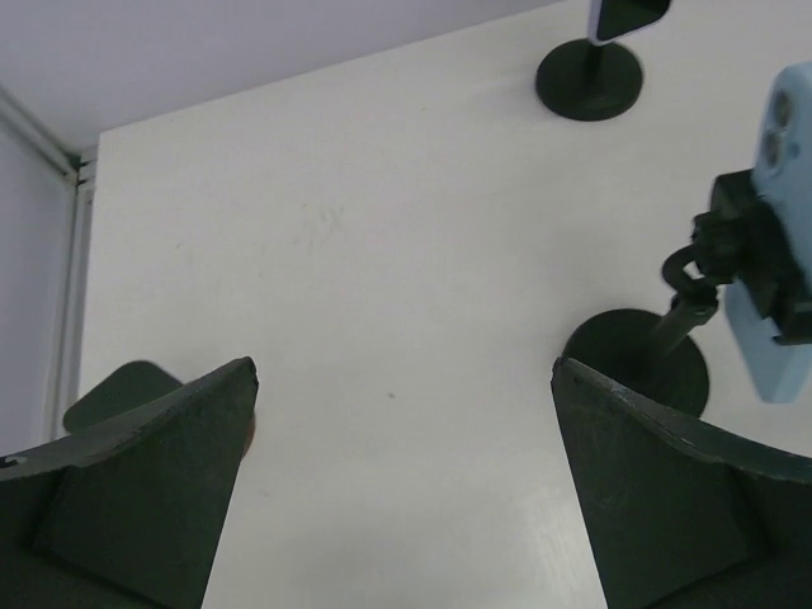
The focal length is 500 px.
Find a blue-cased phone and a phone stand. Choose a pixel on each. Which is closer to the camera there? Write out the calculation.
Blue-cased phone: at (782, 171), depth: about 20.1 cm
Phone stand: at (588, 81), depth: about 52.3 cm
Compare the depths: 20.1 < 52.3
Answer: blue-cased phone
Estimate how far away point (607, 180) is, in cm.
48.7
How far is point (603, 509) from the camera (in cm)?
11.1
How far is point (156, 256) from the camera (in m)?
0.53
